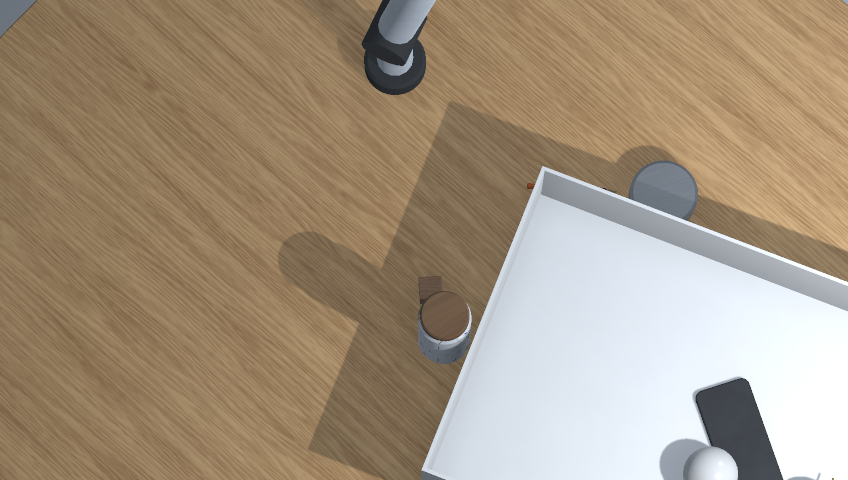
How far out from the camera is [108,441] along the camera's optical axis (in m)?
3.747

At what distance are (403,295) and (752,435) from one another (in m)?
0.462

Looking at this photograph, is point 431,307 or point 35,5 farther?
point 35,5

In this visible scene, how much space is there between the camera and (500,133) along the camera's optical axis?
3839 mm

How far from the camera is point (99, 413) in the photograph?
3755 millimetres

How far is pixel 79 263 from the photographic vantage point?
379.9cm

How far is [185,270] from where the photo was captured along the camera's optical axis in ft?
12.458

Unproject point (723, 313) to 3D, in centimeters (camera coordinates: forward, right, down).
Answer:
(378.3, 37.0, 9.1)

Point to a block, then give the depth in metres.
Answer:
(429,286), 3.764 metres

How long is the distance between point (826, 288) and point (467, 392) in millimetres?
456

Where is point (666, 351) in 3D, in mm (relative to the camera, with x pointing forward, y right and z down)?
(3772, 299, 137)

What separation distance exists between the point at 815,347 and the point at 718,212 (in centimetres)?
20.7

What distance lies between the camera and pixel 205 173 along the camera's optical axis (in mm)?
3826

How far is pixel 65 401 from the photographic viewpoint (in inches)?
147.97

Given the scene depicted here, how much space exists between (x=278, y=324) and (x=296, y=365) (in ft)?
0.185

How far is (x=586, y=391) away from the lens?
3760 millimetres
